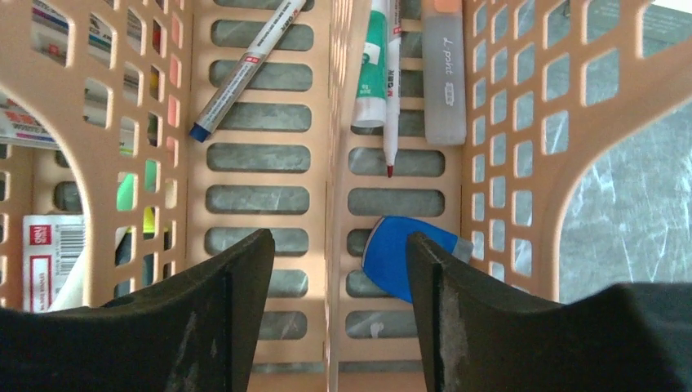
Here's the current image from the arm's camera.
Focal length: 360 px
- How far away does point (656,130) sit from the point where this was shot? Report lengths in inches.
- Approx. 9.1 in
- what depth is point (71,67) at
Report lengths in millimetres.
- Approx. 101 mm
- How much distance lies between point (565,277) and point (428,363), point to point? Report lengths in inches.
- Approx. 6.6 in
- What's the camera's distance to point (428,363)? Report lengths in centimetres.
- Approx. 10.1 cm
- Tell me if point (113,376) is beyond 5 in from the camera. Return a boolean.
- False
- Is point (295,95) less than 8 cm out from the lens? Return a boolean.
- False
